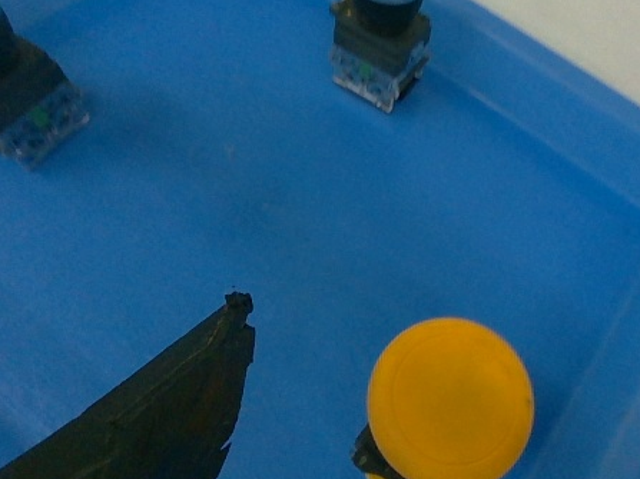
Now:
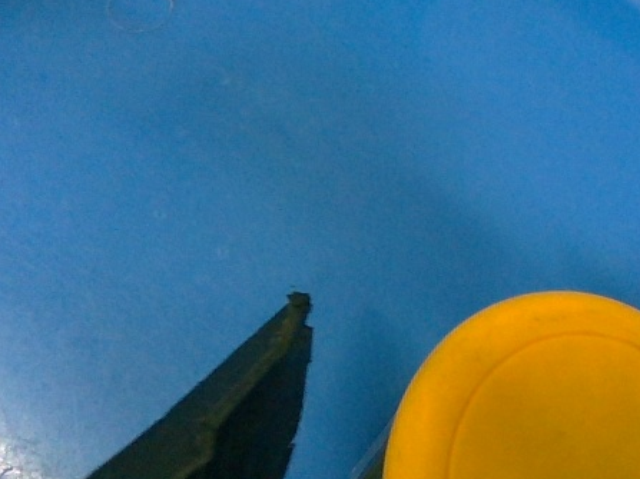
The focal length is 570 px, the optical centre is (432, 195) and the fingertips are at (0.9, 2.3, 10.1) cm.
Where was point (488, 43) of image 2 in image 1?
[439, 169]
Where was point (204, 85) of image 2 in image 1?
[251, 207]
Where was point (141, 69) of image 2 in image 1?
[211, 199]
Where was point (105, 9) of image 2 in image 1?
[188, 161]
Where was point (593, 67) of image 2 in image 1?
[510, 181]
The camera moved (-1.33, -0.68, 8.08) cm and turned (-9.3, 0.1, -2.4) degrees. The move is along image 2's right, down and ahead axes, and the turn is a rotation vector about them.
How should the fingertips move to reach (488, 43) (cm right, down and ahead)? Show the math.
In image 1: (439, 169)
Lens distortion: small
With the camera's turn undone = (439, 169) rotated by (9.3, -0.1, 2.4) degrees = (441, 75)
Shift in x = 441 - 488 = -47 px
Pixels from centre = 441 - 432 = 9 px
Depth = (focal length × move right - pixels from centre × move ahead) / shift = (570 × (-1.33) - 9 × 8.08) / (-47) = (-758.1 - 72.72) / (-47) = -830.82 / (-47) = 17.7 cm
Right of the camera = (x - centre x) × depth / focal length = (488 - 432) × 17.7 / 570 = 1.7 cm
Down from the camera = (y - centre y) × depth / focal length = (43 - 195) × 17.7 / 570 = -4.7 cm
From the fingertips = (right, down, depth) - fingertips = (1.7, -4.7, 17.7) - (0.9, 2.3, 10.1) = (0.8, -7.0, 7.6) cm
Between the fingers? no
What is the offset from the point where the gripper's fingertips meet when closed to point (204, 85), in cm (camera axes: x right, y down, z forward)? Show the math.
In image 1: (251, 207)
Lens distortion: small
With the camera's turn undone = (251, 207) rotated by (9.3, -0.1, 2.4) degrees = (250, 106)
Shift in x = 250 - 204 = 46 px
Pixels from centre = 250 - 432 = -182 px
Depth = (focal length × move right - pixels from centre × move ahead) / shift = (570 × (-1.33) - (-182) × 8.08) / 46 = (-758.1 - (-1470.56)) / 46 = 712.46 / 46 = 15.5 cm
Right of the camera = (x - centre x) × depth / focal length = (204 - 432) × 15.5 / 570 = -6.2 cm
Down from the camera = (y - centre y) × depth / focal length = (85 - 195) × 15.5 / 570 = -3.0 cm
From the fingertips = (right, down, depth) - fingertips = (-6.2, -3.0, 15.5) - (0.9, 2.3, 10.1) = (-7.1, -5.3, 5.4) cm
Between the fingers? no
